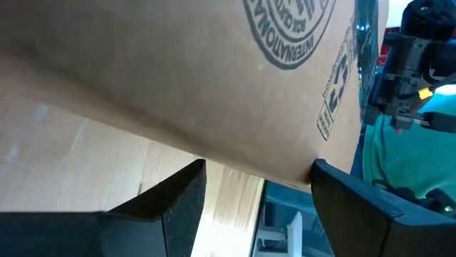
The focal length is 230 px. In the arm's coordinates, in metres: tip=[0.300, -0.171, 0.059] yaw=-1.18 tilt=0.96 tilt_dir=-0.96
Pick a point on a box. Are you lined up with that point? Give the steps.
Box: at (179, 79)
Where the gripper would land if lowered vertically: (251, 170)
Gap right in the picture ~ -0.055 m
Gap up in the picture ~ 0.041 m
Picture right, in the arm's axes = (cos(yaw), sin(yaw)) = (cos(-1.18), sin(-1.18)) = (0.381, -0.925)
Picture up, in the arm's axes = (-sin(yaw), cos(yaw)) = (0.925, 0.381)
Move = gap right * picture right + gap up * picture up = -0.055 * (0.381, -0.925) + 0.041 * (0.925, 0.381) = (0.017, 0.066) m
Target = tip + move = (0.300, -0.171) + (0.017, 0.066) = (0.317, -0.105) m
Distance to move = sqrt(0.017**2 + 0.066**2) = 0.068 m
Lined up (within 0.02 m)? 0.068 >= 0.02, so no
